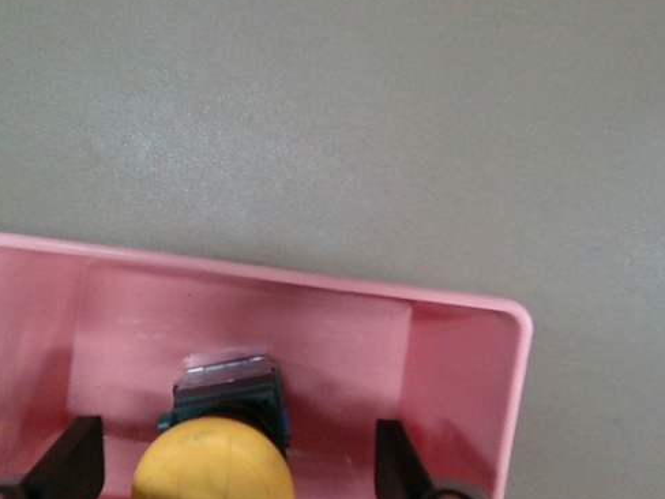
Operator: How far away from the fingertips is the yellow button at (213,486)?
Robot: 1.7 inches
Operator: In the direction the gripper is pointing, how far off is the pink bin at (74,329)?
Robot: 1.4 inches
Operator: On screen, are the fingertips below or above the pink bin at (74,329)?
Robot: below
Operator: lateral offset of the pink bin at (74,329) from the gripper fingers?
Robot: left 2.6 inches
